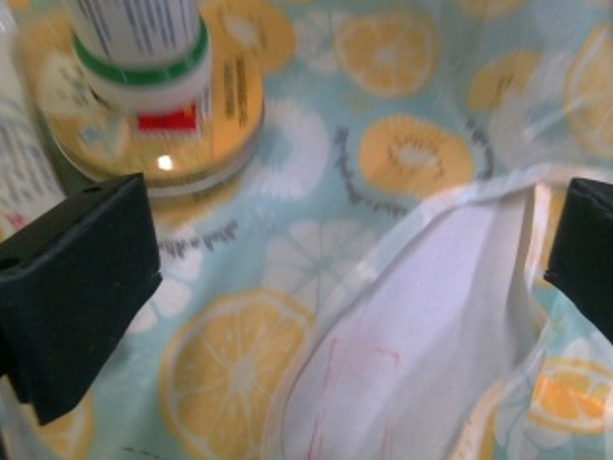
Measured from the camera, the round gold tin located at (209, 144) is 134 mm away.
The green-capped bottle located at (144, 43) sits 115 mm from the camera.
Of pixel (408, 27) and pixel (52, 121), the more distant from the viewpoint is pixel (408, 27).
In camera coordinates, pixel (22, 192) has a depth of 122 mm.
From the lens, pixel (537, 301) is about 146 mm away.
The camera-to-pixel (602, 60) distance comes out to 144 mm.
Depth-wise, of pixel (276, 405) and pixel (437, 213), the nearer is pixel (276, 405).
